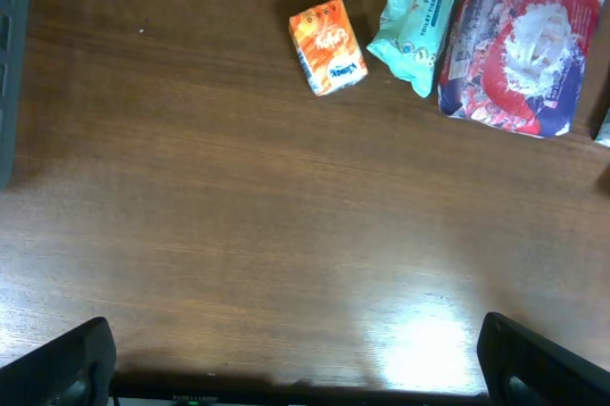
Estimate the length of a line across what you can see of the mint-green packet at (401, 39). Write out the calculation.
Actual span ≈ 6.2 cm
Opposite edges: (377, 33), (441, 49)
Apparent span = √((441 - 377)² + (49 - 33)²) = 66 px
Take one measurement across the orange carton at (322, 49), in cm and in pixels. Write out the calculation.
Actual span ≈ 5.5 cm
Opposite edges: (300, 58), (355, 37)
Apparent span = √((355 - 300)² + (58 - 37)²) = 59 px
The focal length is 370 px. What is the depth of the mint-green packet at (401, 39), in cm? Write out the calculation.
Distance = focal length · actual span / apparent span = 370 · 6.2 / 66 = 34.8 cm
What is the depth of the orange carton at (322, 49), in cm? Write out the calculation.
Distance = focal length · actual span / apparent span = 370 · 5.5 / 59 = 34.5 cm
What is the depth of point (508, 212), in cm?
42.5
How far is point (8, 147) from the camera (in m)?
0.328
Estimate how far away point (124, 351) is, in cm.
37.7
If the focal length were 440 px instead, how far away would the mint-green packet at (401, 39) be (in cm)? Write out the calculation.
Distance = focal length · actual span / apparent span = 440 · 6.2 / 66 = 41.3 cm
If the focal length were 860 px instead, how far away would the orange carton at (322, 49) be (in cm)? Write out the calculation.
Distance = focal length · actual span / apparent span = 860 · 5.5 / 59 = 80.2 cm
